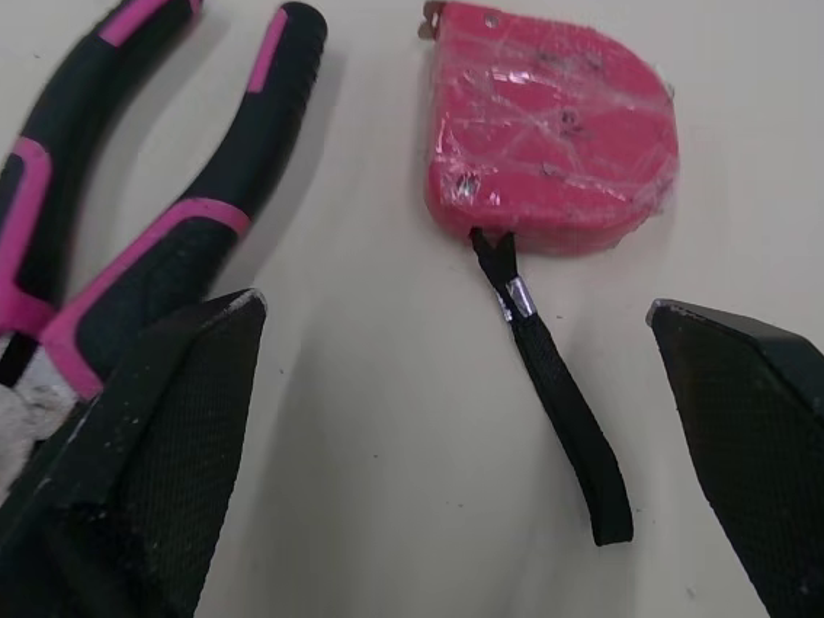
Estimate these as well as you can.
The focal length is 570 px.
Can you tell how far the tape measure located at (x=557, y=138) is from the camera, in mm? I'd estimate 127 mm.
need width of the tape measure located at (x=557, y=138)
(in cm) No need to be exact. I'd put it at 6 cm.
